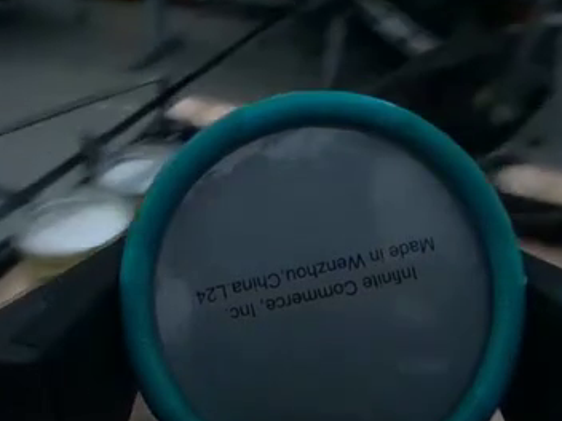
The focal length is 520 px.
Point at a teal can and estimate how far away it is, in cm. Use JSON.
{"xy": [320, 295], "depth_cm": 8.3}
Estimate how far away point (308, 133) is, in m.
0.09
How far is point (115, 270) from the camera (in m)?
0.08
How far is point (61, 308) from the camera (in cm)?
6.9
